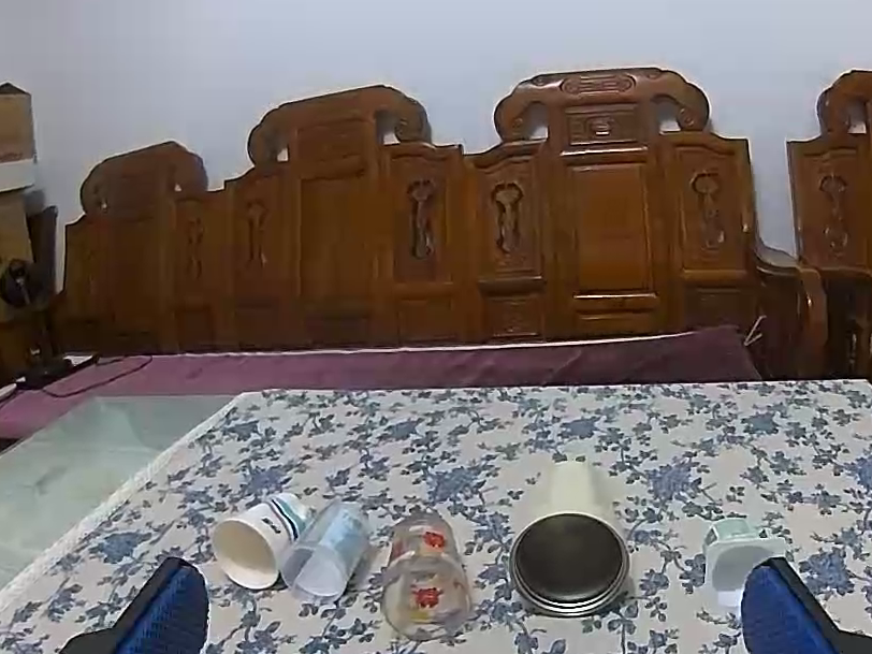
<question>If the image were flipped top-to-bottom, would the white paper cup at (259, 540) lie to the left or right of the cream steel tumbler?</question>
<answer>left</answer>
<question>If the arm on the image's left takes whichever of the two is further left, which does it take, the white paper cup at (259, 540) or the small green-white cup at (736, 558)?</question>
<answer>the white paper cup</answer>
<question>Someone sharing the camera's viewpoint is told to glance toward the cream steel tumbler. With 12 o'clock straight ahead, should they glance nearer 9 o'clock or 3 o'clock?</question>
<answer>3 o'clock</answer>
